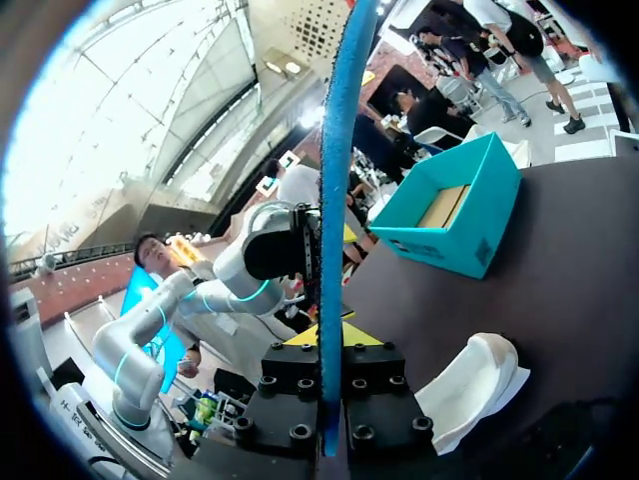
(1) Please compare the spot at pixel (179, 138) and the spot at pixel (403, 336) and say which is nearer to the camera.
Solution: That's the spot at pixel (403, 336).
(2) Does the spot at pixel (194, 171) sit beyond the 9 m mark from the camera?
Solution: no
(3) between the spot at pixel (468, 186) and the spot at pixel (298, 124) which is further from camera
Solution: The spot at pixel (298, 124).
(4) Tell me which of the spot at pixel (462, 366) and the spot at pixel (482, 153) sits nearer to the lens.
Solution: The spot at pixel (462, 366) is nearer the lens.
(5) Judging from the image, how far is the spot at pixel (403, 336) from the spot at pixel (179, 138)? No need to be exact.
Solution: approx 5.99 m
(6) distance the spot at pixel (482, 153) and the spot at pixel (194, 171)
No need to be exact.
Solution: That's roughly 6.64 m.
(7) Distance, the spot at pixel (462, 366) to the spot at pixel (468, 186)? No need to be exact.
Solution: About 0.53 m.
